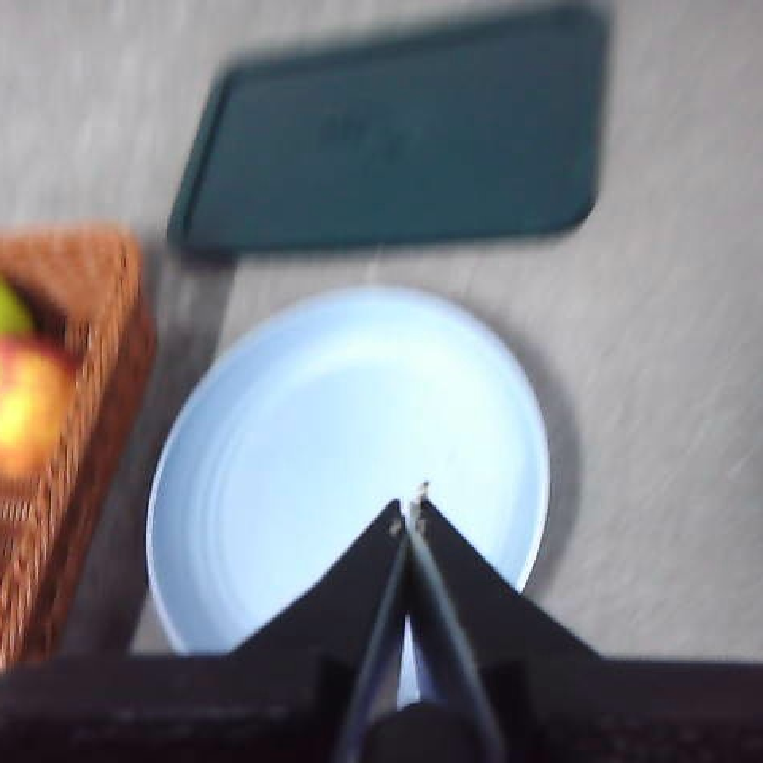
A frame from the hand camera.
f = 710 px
How far is the plate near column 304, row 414 from the end of the gripper fingers?
26.6 cm.
